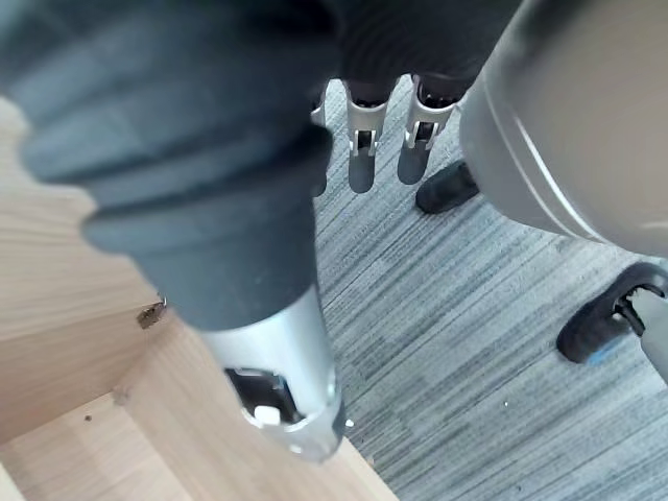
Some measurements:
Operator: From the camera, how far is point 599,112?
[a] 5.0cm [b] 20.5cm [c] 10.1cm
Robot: c
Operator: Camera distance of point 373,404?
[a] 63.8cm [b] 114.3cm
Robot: a
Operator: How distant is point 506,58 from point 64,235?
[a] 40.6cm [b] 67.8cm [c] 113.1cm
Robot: a
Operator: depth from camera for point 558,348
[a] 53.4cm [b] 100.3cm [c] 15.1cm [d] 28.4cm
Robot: a
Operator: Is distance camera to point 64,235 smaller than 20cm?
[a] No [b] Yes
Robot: a
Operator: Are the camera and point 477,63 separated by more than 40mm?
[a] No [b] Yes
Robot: b
